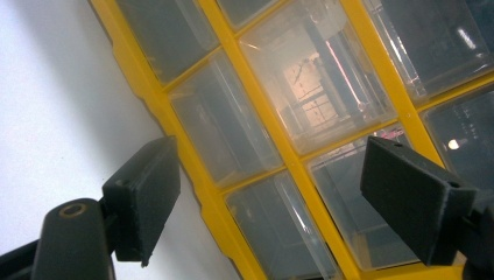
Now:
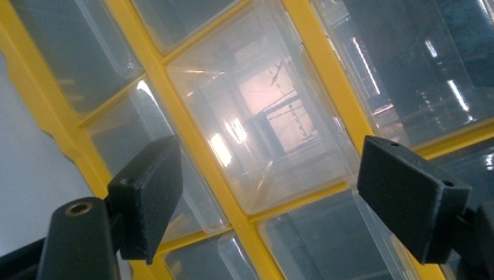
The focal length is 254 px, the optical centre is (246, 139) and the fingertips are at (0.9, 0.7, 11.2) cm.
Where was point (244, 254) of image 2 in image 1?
[296, 189]
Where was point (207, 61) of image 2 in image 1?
[261, 40]
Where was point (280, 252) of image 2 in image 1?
[324, 188]
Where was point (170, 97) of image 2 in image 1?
[241, 65]
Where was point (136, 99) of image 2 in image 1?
[214, 66]
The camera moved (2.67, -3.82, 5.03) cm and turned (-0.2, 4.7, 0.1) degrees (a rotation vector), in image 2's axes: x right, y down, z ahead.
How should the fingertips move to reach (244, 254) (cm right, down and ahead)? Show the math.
Same point in image 1: (296, 189)
Lens distortion: small
Corrected for the turn = (296, 189) rotated by (0.2, -4.7, -0.1) degrees = (275, 187)
Shift in y = 187 − 254 = -67 px
Pixels from centre = 187 − 139 = 48 px
Depth = (focal length × move down − pixels from centre × move ahead) / shift = (254 × (-3.82) − 48 × 5.03) / (-67) = (-970.28 − 241.44) / (-67) = -1211.72 / (-67) = 18.1 cm
Right of the camera = (x − centre x) × depth / focal length = (244 − 246) × 18.1 / 254 = -0.1 cm
Down from the camera = (y − centre y) × depth / focal length = (254 − 139) × 18.1 / 254 = 8.2 cm
From the fingertips = (right, down, depth) − fingertips = (-0.1, 8.2, 18.1) − (0.9, 0.7, 11.2) = (-1.0, 7.5, 6.9) cm
Between the fingers? no
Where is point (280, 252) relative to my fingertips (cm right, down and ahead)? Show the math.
Same point in image 1: (324, 188)
Lens distortion: small
Corrected for the turn = (324, 188) rotated by (0.2, -4.7, -0.1) degrees = (302, 186)
Shift in y = 186 − 252 = -66 px
Pixels from centre = 186 − 139 = 47 px
Depth = (focal length × move down − pixels from centre × move ahead) / shift = (254 × (-3.82) − 47 × 5.03) / (-66) = (-970.28 − 236.41) / (-66) = -1206.69 / (-66) = 18.3 cm
Right of the camera = (x − centre x) × depth / focal length = (280 − 246) × 18.3 / 254 = 2.4 cm
Down from the camera = (y − centre y) × depth / focal length = (252 − 139) × 18.3 / 254 = 8.1 cm
From the fingertips = (right, down, depth) − fingertips = (2.4, 8.1, 18.3) − (0.9, 0.7, 11.2) = (1.5, 7.4, 7.1) cm
Between the fingers? no
